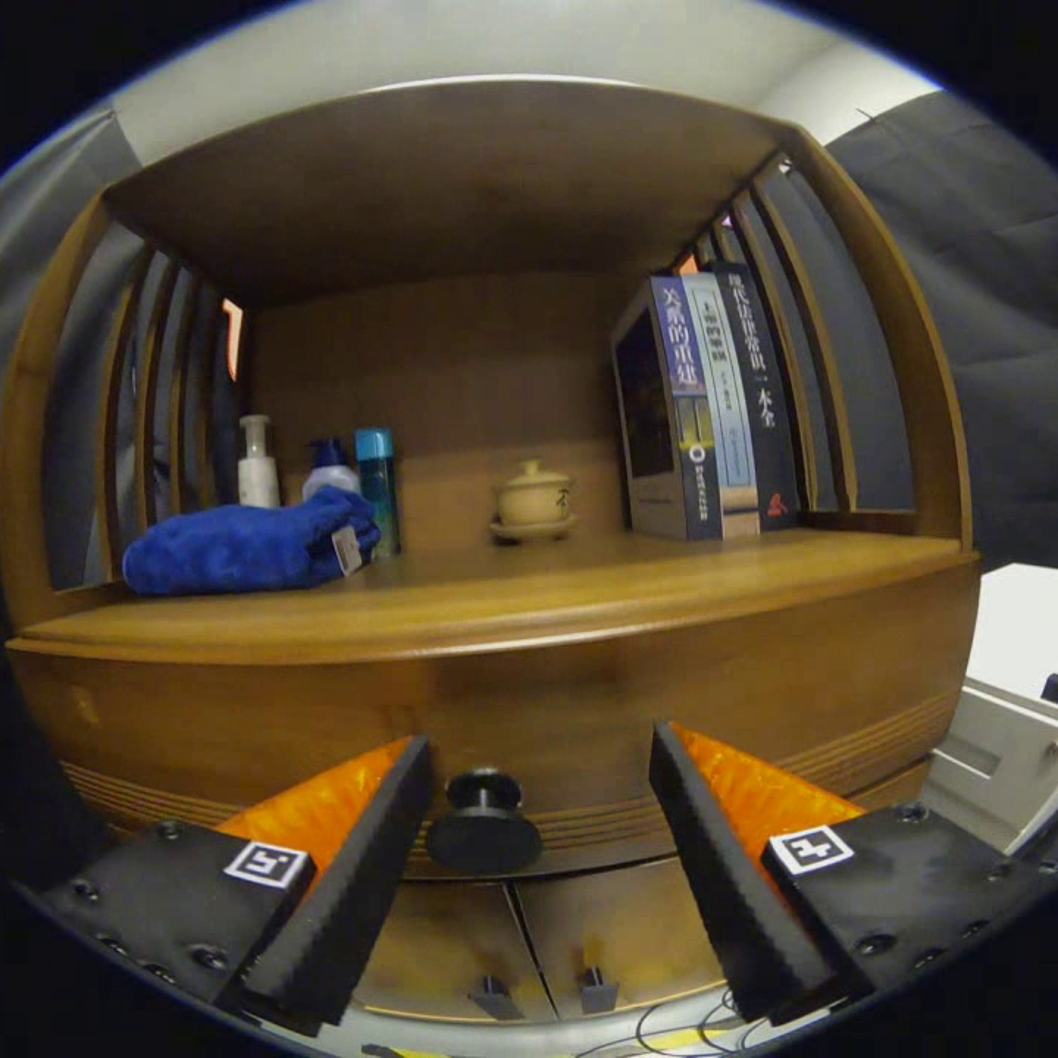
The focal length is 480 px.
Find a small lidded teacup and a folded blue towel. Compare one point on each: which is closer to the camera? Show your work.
Small lidded teacup: pixel (532, 500), depth ~ 48.0 cm
Folded blue towel: pixel (250, 547), depth ~ 28.6 cm
Comparison: 28.6 < 48.0
Closer to the camera: folded blue towel
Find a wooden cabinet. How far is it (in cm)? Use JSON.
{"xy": [492, 691], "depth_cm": 16.3}
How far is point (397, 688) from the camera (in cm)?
16.0
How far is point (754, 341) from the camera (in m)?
0.36
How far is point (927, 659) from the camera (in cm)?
18.6
